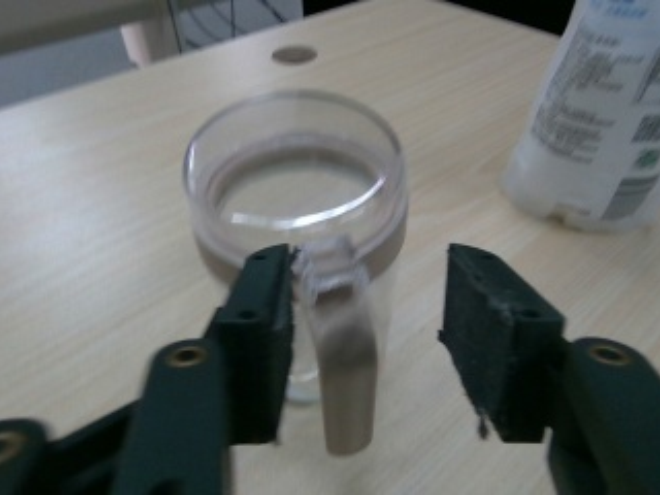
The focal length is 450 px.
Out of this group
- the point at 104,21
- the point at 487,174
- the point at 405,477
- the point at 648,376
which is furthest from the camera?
the point at 104,21

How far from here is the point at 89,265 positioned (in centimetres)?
26.3

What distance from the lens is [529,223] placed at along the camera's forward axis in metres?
0.283

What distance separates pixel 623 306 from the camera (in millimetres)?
237

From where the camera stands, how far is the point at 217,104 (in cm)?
39.8

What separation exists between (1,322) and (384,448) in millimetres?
205

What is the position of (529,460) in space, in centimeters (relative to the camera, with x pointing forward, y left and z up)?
(18.3, -8.2, -8.8)

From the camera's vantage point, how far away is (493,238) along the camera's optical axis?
27.5cm

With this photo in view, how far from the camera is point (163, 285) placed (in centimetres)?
25.1

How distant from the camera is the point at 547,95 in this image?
0.779 feet

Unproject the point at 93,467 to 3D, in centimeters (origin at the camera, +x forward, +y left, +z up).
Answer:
(6.4, 3.4, -3.1)

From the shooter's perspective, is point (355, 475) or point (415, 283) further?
point (415, 283)

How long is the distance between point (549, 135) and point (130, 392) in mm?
250

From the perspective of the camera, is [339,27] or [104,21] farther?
[104,21]

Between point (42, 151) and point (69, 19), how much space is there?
1317mm

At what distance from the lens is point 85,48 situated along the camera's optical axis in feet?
5.894

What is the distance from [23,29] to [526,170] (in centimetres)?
157.8

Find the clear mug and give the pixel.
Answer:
[298,194]
